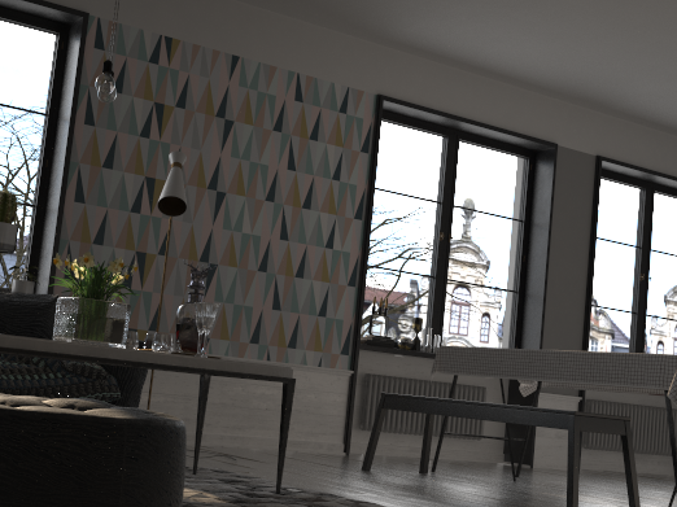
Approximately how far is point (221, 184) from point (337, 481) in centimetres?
271

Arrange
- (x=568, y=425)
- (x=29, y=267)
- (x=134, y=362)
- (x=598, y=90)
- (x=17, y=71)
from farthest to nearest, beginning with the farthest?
(x=17, y=71)
(x=598, y=90)
(x=29, y=267)
(x=568, y=425)
(x=134, y=362)

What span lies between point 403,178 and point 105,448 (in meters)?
45.8

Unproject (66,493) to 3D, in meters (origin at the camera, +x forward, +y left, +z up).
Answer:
(2.15, 0.51, -0.45)

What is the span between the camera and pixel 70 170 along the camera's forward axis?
7.07m

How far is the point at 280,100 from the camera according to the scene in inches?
314

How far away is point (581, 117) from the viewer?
964 cm

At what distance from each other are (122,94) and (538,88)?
140 inches

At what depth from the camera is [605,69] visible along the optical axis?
8.54m

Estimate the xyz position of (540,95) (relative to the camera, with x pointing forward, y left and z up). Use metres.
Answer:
(9.37, -1.64, 1.29)

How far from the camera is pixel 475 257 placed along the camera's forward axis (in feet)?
163

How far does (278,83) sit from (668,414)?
3.62m

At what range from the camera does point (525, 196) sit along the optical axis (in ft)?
31.2

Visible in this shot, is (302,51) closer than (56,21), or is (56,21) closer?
(56,21)

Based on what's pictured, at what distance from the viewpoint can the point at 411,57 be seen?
8639mm

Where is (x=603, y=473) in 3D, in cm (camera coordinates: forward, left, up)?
(926, -213, -177)

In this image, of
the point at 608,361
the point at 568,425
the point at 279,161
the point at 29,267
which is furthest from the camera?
the point at 279,161

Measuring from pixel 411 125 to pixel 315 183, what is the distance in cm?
116

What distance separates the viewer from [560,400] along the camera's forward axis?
9340mm

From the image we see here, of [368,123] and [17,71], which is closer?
[368,123]

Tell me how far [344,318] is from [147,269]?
5.15 feet

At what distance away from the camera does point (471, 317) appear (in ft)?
162

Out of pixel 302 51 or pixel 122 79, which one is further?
pixel 302 51
